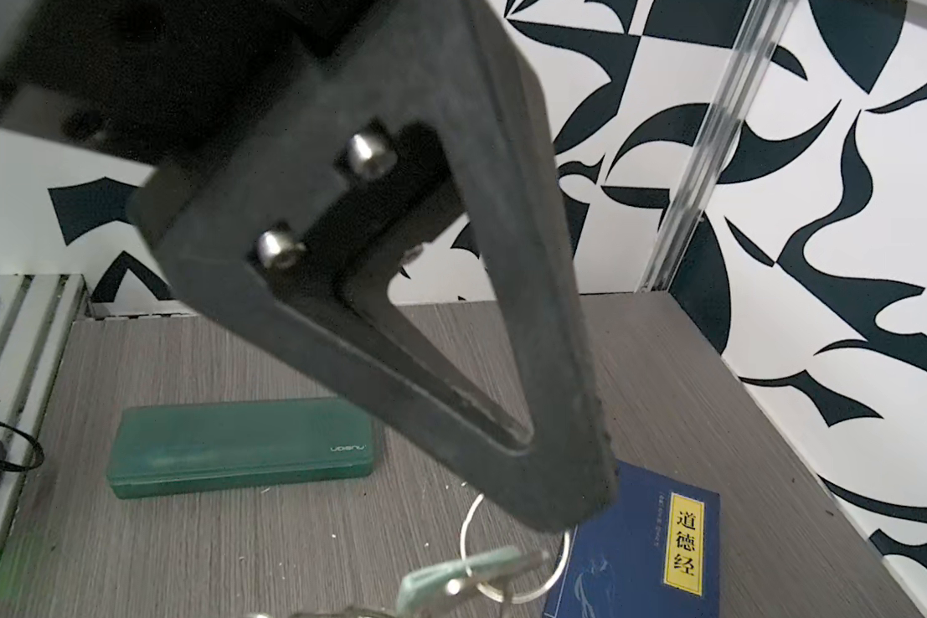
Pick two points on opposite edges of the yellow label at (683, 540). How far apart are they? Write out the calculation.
Actual size ≈ 8.2 cm
Endpoints: (683, 589), (684, 495)
Apparent size = sqrt((684 - 683)^2 + (589 - 495)^2) = 94 px
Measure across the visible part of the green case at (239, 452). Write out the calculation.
Actual size ≈ 7.0 cm
Endpoints: (235, 402), (243, 487)
Apparent size = sqrt((243 - 235)^2 + (487 - 402)^2) = 85 px
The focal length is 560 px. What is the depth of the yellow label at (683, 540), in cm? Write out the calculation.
Depth = focal length * actual size / apparent size = 560 * 8.2 / 94 = 48.9 cm
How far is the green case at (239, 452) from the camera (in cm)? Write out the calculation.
Depth = focal length * actual size / apparent size = 560 * 7.0 / 85 = 46.1 cm
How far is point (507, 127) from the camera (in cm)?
7.7
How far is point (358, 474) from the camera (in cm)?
48.2
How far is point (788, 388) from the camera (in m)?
0.665
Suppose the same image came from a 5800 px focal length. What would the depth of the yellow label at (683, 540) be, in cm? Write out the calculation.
Depth = focal length * actual size / apparent size = 5800 * 8.2 / 94 = 506.0 cm
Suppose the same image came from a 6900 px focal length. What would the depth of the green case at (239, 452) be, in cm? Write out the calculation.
Depth = focal length * actual size / apparent size = 6900 * 7.0 / 85 = 568.2 cm
